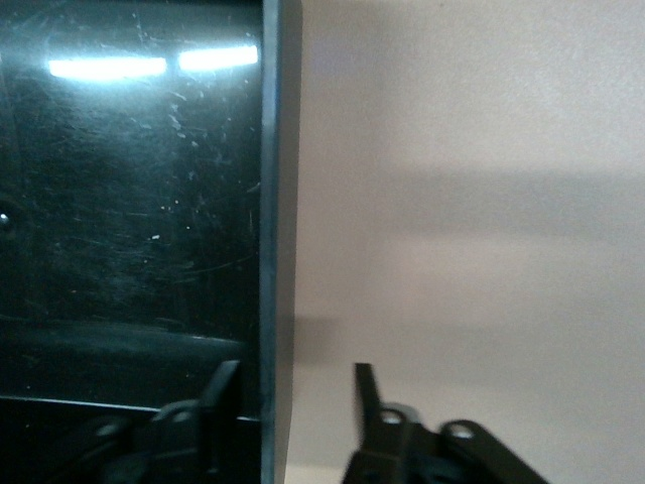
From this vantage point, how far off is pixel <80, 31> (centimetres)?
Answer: 17.3 centimetres
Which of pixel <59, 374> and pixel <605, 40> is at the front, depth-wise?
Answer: pixel <605, 40>
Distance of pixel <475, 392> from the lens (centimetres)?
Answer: 21.6 centimetres
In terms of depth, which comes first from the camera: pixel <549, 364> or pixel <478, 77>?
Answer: pixel <478, 77>
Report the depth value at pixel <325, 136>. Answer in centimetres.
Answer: 18.1 centimetres
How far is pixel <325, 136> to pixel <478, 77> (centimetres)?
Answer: 7.2 centimetres
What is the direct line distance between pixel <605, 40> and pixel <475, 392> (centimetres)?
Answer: 18.0 centimetres
